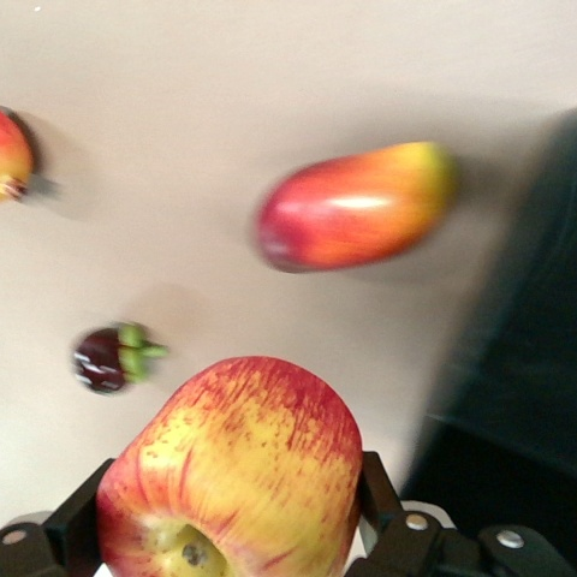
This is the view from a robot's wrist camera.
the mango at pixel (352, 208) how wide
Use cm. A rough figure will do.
6 cm.
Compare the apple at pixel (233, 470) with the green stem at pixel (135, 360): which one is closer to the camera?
The apple.
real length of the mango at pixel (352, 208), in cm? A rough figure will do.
12 cm.
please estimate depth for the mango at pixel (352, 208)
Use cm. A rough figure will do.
25 cm.
